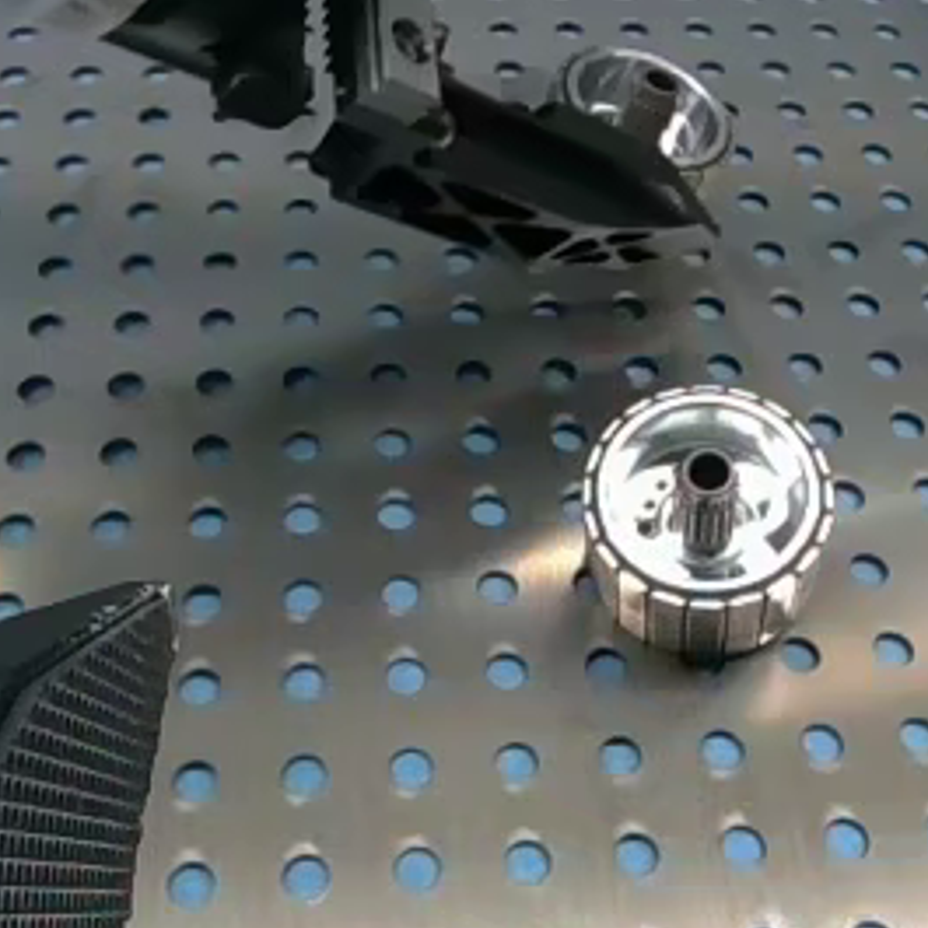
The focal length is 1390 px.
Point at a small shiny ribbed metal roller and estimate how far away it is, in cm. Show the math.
Position in the image: (705, 485)
Edge pixels: (709, 386), (709, 660)
Size in pixels = 660 − 386 = 274 px
Physical size ≈ 4.4 cm
Distance from the camera = focal length × physical size ÷ size in pixels = 1390 × 4.4 ÷ 274 = 22.3 cm
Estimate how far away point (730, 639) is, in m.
0.216
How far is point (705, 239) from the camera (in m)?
0.285
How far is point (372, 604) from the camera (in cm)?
22.6
